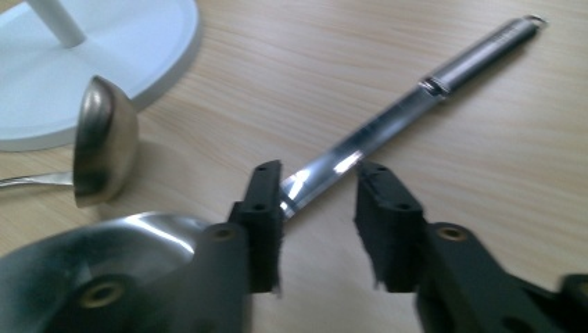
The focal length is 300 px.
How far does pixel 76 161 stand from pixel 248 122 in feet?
0.310

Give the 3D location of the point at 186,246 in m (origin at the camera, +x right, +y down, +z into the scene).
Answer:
(-0.049, 0.037, 0.139)

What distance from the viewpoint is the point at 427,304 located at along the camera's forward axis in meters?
0.069

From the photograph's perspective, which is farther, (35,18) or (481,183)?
(35,18)

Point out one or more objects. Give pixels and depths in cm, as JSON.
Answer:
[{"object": "big ladle", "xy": [387, 125], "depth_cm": 17.3}]

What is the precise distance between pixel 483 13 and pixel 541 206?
0.166 metres

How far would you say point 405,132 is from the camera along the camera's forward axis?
179 mm

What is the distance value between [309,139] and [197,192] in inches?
2.85

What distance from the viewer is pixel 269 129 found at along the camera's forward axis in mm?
189

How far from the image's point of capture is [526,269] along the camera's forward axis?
13.3 centimetres

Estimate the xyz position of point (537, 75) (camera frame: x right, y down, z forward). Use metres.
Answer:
(0.159, -0.060, 0.194)

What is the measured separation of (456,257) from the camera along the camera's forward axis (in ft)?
0.202

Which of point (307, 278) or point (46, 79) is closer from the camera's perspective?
point (307, 278)

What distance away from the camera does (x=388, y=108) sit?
179mm

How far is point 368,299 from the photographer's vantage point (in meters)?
0.133

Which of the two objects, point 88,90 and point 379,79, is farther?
point 379,79

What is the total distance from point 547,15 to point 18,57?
1.346 feet

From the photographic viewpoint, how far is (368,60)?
216 mm
